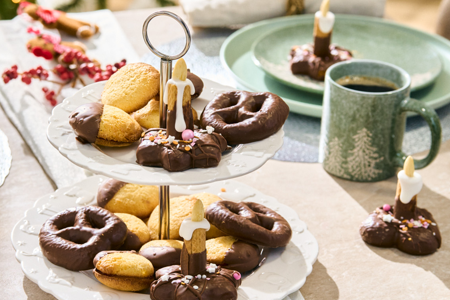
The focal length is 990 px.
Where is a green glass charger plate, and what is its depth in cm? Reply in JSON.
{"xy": [314, 101], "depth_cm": 107.3}
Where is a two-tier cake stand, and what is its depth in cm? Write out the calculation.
Pixel: (171, 184)
Edge pixels: (41, 197), (317, 250)
Apparent span = √((317 − 41)² + (250 − 197)²) = 281 px
True span ≈ 22.7 cm
Depth = focal length × true span / apparent span = 990 × 22.7 / 281 = 80.0 cm
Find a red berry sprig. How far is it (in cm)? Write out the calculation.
Pixel: (62, 68)
Edge pixels: (6, 70), (124, 65)
Apparent span = √((124 − 6)² + (70 − 65)²) = 118 px
True span ≈ 13.0 cm
Depth = focal length × true span / apparent span = 990 × 13.0 / 118 = 109.1 cm
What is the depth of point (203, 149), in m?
0.767
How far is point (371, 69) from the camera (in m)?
0.985
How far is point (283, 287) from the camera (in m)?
0.807
